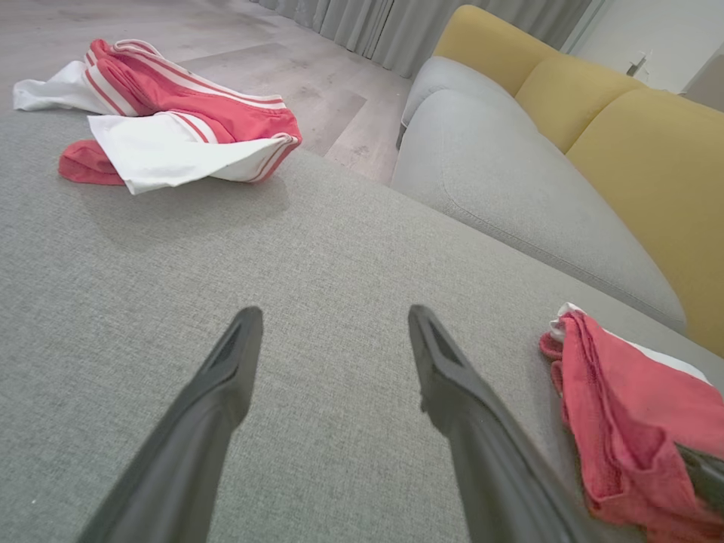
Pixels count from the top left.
- Estimate how far from the lens the cloth located at x=620, y=408 is. I need it in metres.
= 0.218
- Depth to the surface at x=380, y=225, please. I need it in metres.
= 0.356
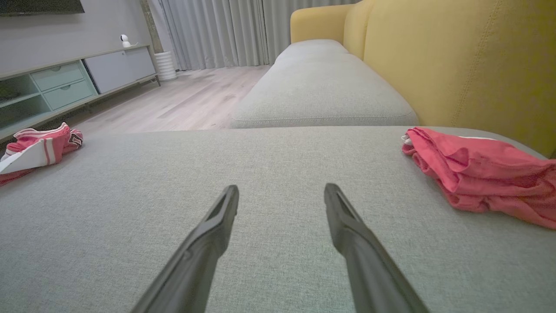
- Estimate how far from the lens the low cabinet located at x=64, y=82 is. I need it in metres.
= 1.720
- Depth to the folded garment located at x=472, y=171, please. I need it in metres.
= 0.200
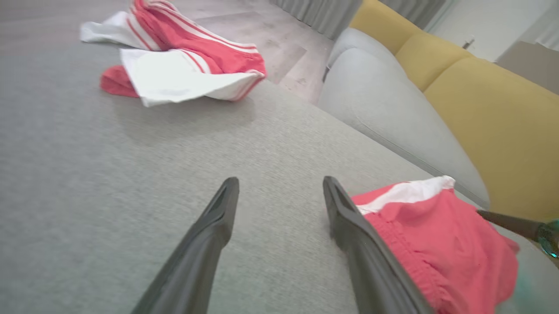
- Estimate how far from the lens the yellow sofa located at x=502, y=113 is. I need it in metres.
= 0.812
- Depth to the surface at x=398, y=49, please. I need it in metres.
= 2.319
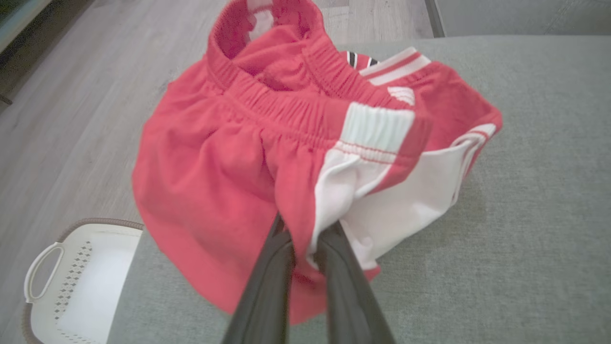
- Estimate how far from the lens the garment located at x=229, y=167 is. I need it in metres.
= 0.114
- Depth to the surface at x=552, y=186, please. I need it in metres.
= 0.144
